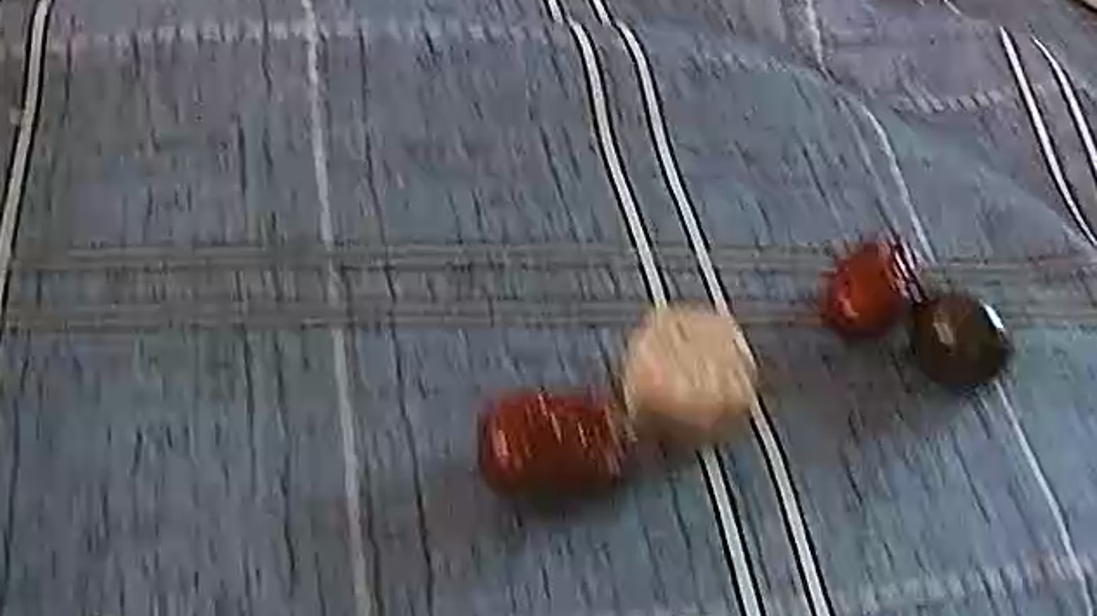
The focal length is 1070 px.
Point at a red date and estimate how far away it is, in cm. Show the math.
Pixel: (538, 445)
Opposite edges: (553, 393), (553, 502)
Span in the image = 502 - 393 = 109 px
Real span ≈ 1.9 cm
Depth = focal length × real span / span in the image = 1070 × 1.9 / 109 = 18.7 cm
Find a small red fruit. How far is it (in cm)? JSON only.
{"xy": [875, 288], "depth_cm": 22.1}
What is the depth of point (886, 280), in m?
0.221
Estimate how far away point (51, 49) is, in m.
0.254
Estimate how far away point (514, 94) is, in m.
0.261
